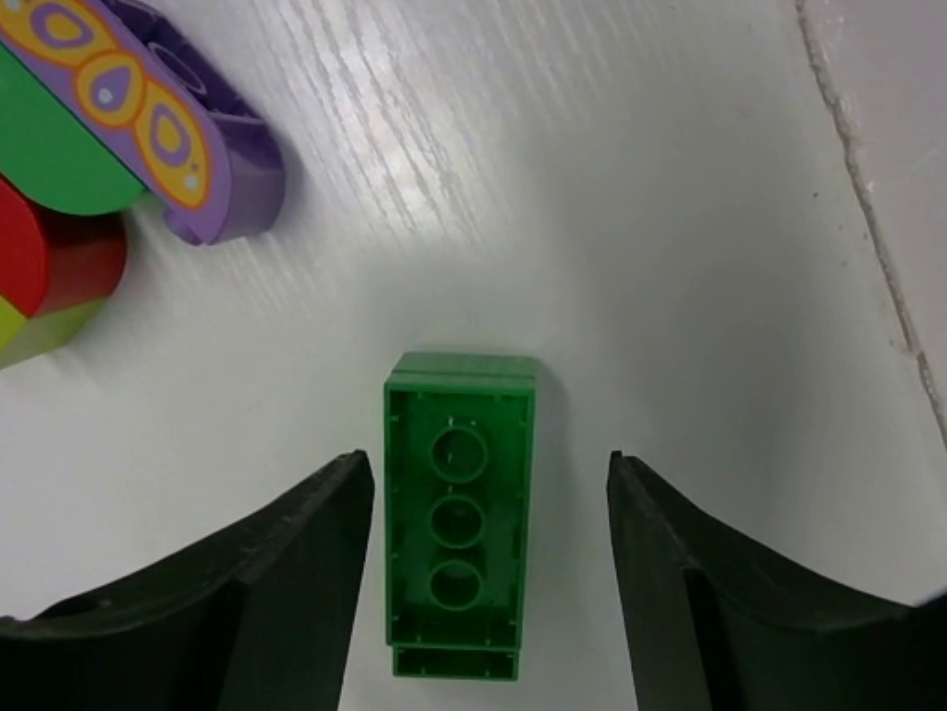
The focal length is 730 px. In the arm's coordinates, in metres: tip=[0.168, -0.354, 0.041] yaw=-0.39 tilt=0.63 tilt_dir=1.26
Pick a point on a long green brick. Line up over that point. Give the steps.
Long green brick: pixel (458, 410)
Spot straight below the gripper: (490, 462)
Offset right in the image ≈ -0.007 m
Offset up in the image ≈ 0.011 m
Image right, in the arm's axes = (cos(yaw), sin(yaw)) = (cos(-0.39), sin(-0.39)) = (0.925, -0.380)
Image up, in the arm's axes = (-sin(yaw), cos(yaw)) = (0.380, 0.925)
Move = offset right * image right + offset up * image up = -0.007 * (0.925, -0.380) + 0.011 * (0.380, 0.925) = (-0.002, 0.013) m
Target = tip + move = (0.168, -0.354) + (-0.002, 0.013) = (0.166, -0.341) m
Distance to move = sqrt((-0.002)^2 + 0.013^2) = 0.013 m
Lined up to begin with (within 0.02 m)? 0.013 < 0.02, so yes
